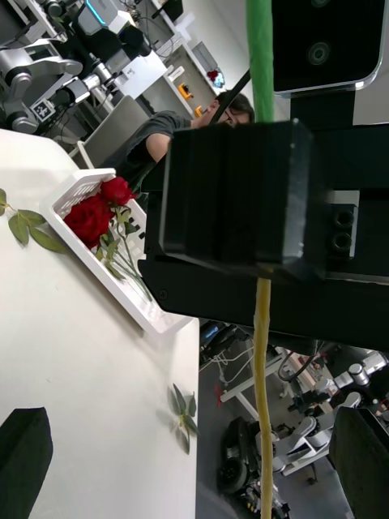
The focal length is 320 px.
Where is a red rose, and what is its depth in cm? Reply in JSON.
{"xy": [117, 190], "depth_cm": 74.7}
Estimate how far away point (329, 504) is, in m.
3.39
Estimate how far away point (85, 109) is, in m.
3.34
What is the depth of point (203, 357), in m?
1.24
